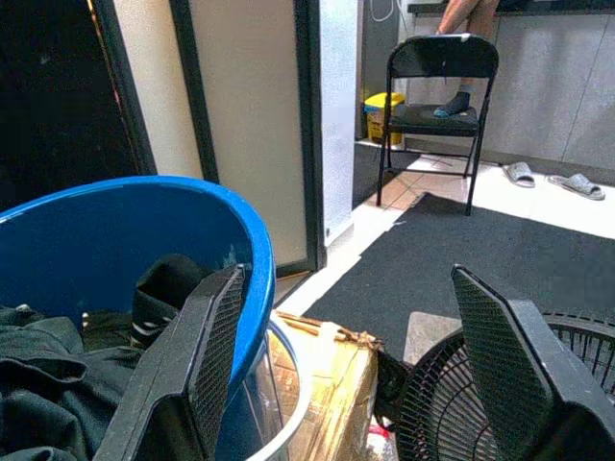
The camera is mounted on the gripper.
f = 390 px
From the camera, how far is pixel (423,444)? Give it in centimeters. The camera is 44.2 centimeters from pixel (423,444).
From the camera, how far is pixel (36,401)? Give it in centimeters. The camera is 21.2 centimeters from pixel (36,401).
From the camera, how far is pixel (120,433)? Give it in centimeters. The camera is 6.2 centimeters from pixel (120,433).
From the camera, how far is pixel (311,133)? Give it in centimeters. The camera is 110.9 centimeters from pixel (311,133).
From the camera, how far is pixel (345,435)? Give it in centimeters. The camera is 43.1 centimeters from pixel (345,435).
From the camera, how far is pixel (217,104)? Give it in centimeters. The camera is 95.3 centimeters from pixel (217,104).
